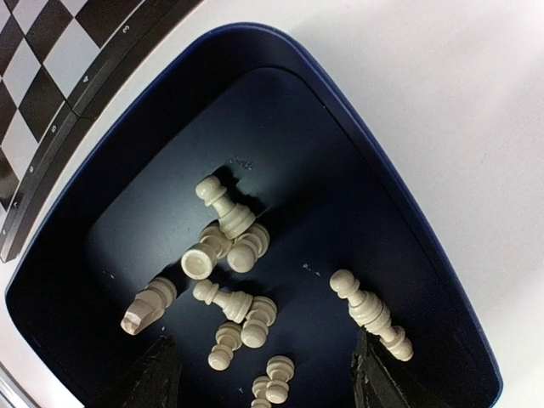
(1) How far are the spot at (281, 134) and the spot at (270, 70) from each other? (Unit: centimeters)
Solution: Roughly 2.9 centimeters.
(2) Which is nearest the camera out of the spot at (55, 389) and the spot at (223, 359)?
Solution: The spot at (223, 359).
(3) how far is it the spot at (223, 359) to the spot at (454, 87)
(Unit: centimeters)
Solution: Roughly 17.0 centimeters.
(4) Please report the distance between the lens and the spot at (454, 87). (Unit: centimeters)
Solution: Roughly 11.0 centimeters.
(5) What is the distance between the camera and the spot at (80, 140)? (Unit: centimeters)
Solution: Roughly 13.7 centimeters.
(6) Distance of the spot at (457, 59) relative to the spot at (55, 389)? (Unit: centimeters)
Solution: Roughly 42.3 centimeters.
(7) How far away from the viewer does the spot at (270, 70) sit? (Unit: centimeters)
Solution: Roughly 11.8 centimeters.
